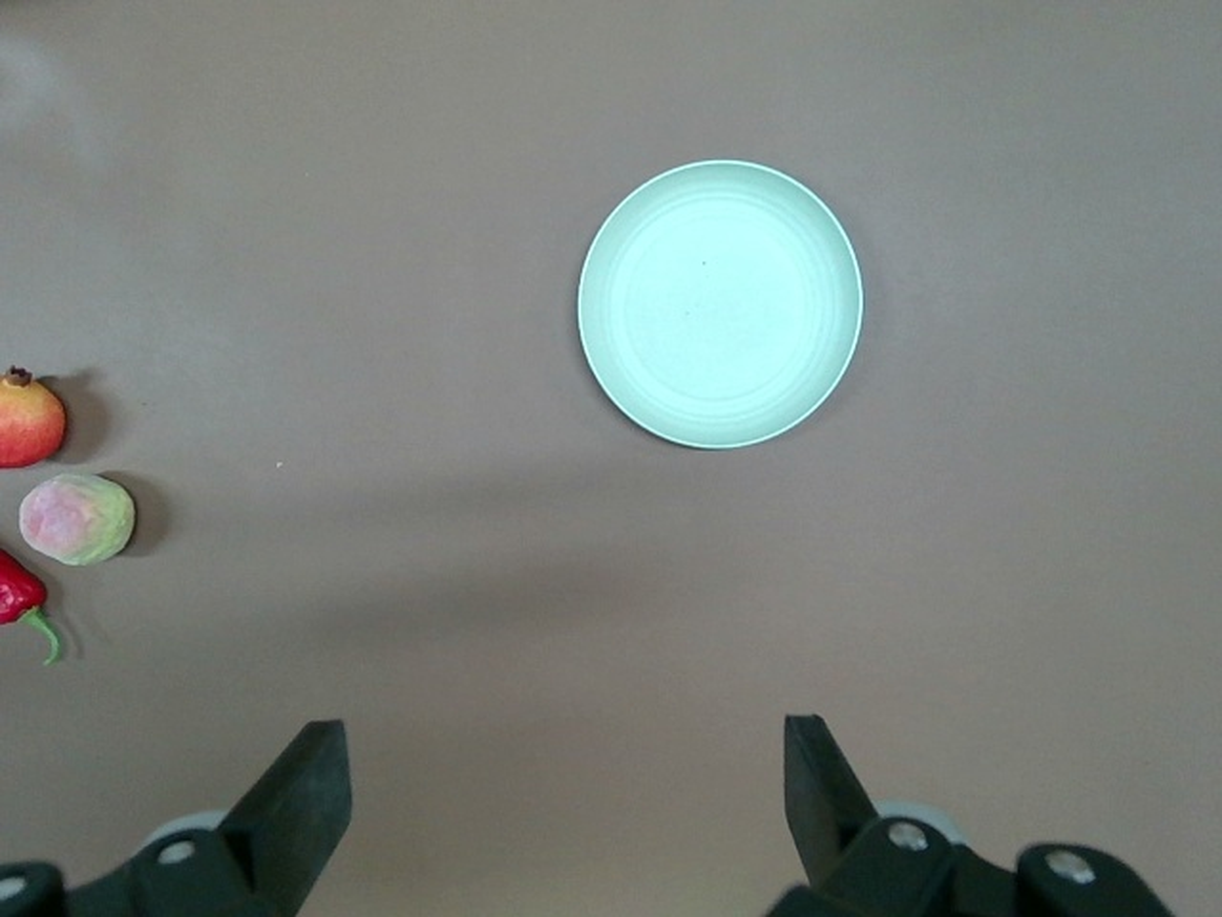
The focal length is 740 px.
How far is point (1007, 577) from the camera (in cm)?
62.2
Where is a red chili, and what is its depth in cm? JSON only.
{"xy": [14, 593], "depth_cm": 63.7}
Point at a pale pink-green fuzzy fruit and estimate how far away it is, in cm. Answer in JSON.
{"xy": [75, 518], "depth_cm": 59.2}
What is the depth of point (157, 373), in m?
0.632
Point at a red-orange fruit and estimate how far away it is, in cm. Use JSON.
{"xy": [21, 421], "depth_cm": 58.5}
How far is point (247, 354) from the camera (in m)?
0.627
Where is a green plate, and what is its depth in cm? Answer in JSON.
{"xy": [718, 302], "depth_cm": 60.1}
